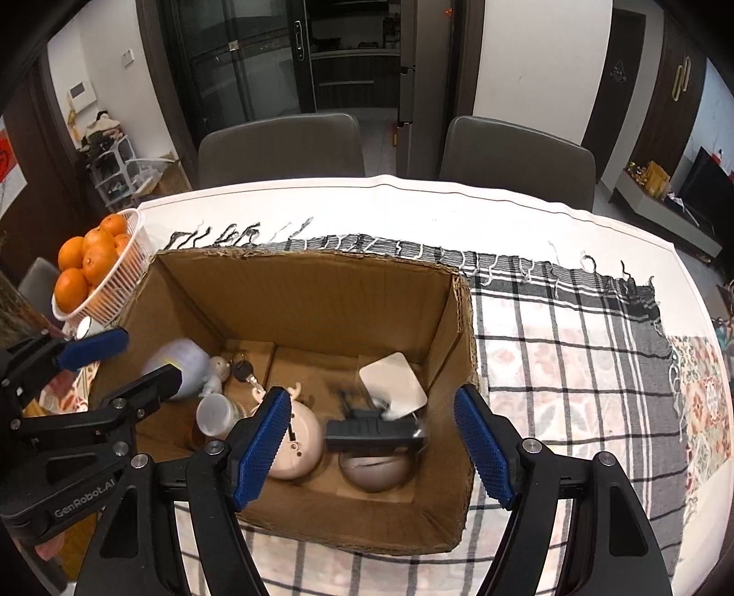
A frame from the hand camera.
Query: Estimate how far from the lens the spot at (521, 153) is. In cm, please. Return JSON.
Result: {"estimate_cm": 44.5}
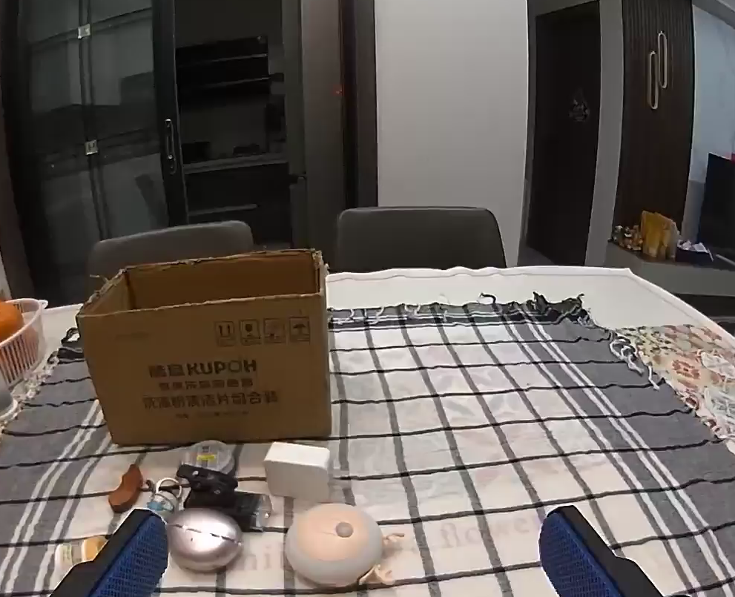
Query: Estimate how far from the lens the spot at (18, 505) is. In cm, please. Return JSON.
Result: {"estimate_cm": 31.7}
